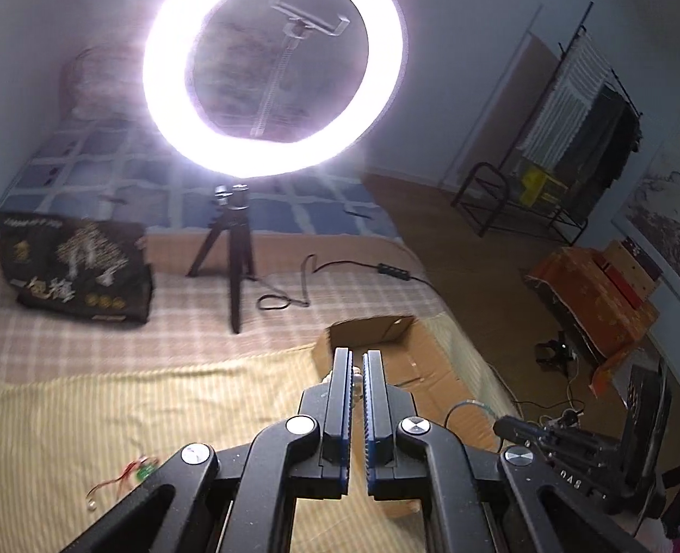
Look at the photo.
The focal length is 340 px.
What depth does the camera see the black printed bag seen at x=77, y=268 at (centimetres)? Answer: 32.3 cm
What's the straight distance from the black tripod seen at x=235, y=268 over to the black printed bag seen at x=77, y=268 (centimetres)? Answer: 21.7 cm
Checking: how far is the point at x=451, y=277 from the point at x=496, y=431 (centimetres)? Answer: 125.7 cm
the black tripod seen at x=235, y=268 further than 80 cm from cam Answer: no
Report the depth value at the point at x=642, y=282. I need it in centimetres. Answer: 132.2 cm
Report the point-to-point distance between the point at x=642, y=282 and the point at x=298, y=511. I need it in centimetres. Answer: 204.1 cm
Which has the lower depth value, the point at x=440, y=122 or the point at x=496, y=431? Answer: the point at x=496, y=431
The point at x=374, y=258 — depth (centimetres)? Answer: 71.3 cm
